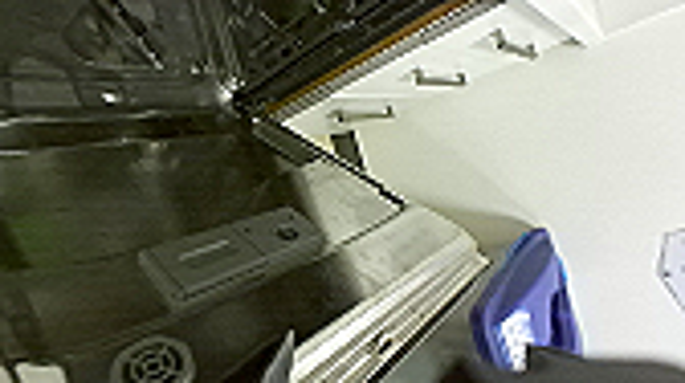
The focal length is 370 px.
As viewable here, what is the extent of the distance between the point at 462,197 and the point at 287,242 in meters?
0.824

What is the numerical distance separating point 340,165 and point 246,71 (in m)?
0.381

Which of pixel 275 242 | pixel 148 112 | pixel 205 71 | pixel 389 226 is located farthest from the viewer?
pixel 205 71

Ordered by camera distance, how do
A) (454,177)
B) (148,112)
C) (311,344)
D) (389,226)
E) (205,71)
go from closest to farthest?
(311,344) → (389,226) → (148,112) → (205,71) → (454,177)

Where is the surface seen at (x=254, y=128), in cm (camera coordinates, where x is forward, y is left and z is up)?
(82.0, 19.4, 14.1)

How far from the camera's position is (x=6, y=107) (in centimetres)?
60.5

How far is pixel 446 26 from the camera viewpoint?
58.1 centimetres

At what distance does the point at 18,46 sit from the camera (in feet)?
2.124

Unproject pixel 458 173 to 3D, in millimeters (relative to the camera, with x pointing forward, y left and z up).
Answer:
(1123, -353, 56)

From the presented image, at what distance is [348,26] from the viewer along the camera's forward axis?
67.3 centimetres

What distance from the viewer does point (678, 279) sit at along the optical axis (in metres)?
0.874

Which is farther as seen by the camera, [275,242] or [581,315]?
[581,315]

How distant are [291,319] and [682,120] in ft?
3.162

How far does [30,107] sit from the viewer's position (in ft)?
2.053

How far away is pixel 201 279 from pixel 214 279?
0.011m

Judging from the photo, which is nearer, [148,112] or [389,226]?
[389,226]

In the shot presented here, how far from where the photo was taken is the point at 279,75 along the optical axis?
2.681ft

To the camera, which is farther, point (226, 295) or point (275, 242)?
point (275, 242)

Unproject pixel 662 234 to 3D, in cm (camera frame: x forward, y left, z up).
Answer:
(86.0, -74.6, -9.9)

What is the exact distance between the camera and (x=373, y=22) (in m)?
0.643

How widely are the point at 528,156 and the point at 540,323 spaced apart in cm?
45.5

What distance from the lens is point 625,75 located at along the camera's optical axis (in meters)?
0.848

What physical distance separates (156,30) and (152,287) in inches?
27.07
